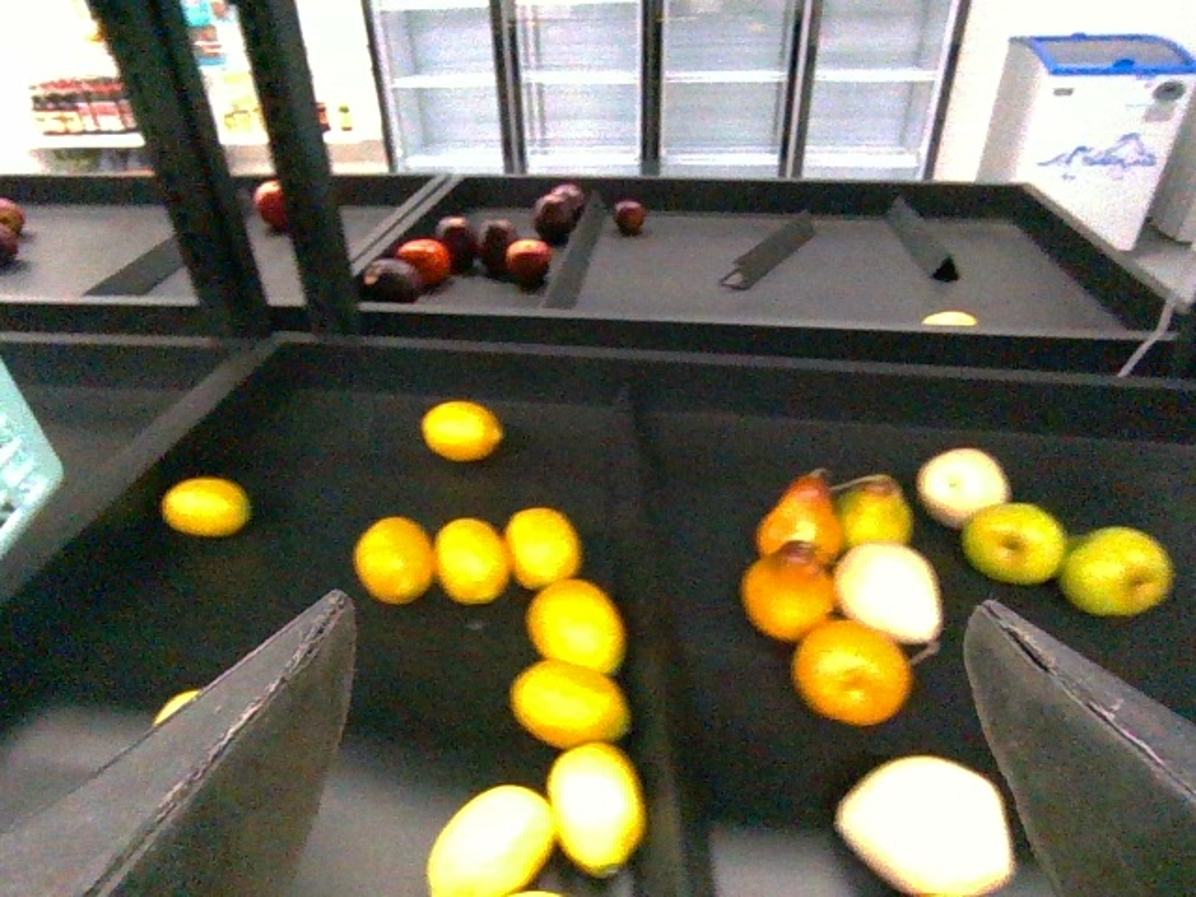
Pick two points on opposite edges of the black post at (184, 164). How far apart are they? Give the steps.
Actual size ~ 7.4 cm
Edges: (157, 174), (221, 151)
Size in pixels = sqrt((221 - 157)**2 + (174 - 151)**2) = 68 px
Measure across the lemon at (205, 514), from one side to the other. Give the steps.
Actual size ~ 6.1 cm
Edges: (205, 477), (205, 535)
Size in pixels = 535 - 477 = 58 px
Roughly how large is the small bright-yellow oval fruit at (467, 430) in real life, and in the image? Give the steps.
Actual size ~ 9.0 cm
Edges: (423, 430), (501, 430)
Size in pixels = 501 - 423 = 78 px
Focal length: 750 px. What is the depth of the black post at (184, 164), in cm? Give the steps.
Depth = focal length * actual size / size in pixels = 750 * 7.4 / 68 = 81.6 cm
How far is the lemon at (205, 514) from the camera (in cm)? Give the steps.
Depth = focal length * actual size / size in pixels = 750 * 6.1 / 58 = 78.9 cm
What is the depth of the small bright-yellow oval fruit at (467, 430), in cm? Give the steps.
Depth = focal length * actual size / size in pixels = 750 * 9.0 / 78 = 86.5 cm
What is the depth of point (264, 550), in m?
0.747
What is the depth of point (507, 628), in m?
0.648
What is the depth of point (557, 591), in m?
0.608
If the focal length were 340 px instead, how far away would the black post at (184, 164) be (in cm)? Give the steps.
Depth = focal length * actual size / size in pixels = 340 * 7.4 / 68 = 37.0 cm
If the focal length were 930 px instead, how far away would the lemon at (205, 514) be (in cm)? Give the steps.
Depth = focal length * actual size / size in pixels = 930 * 6.1 / 58 = 97.8 cm
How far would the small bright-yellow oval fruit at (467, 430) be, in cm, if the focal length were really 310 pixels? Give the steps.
Depth = focal length * actual size / size in pixels = 310 * 9.0 / 78 = 35.8 cm
